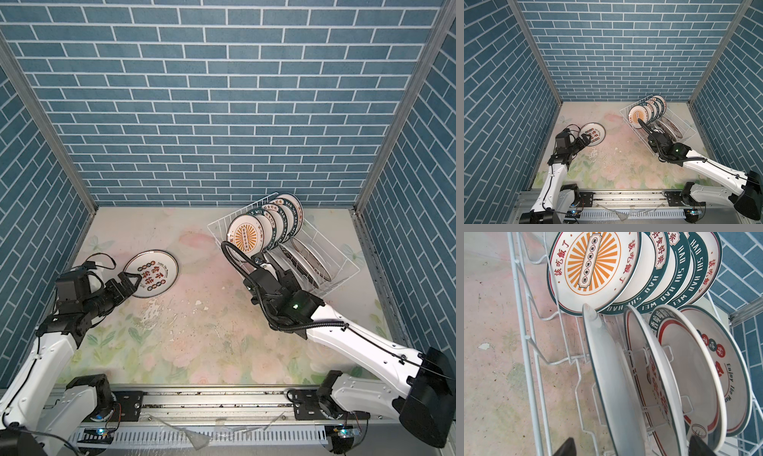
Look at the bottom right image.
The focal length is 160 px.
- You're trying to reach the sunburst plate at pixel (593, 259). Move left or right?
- Left
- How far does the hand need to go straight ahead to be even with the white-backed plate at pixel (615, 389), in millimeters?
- 22 millimeters
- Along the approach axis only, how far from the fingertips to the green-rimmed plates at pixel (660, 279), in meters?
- 0.213 meters
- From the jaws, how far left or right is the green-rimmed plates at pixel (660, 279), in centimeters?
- Right by 5.0 centimeters
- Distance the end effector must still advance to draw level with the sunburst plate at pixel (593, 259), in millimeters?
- 244 millimeters
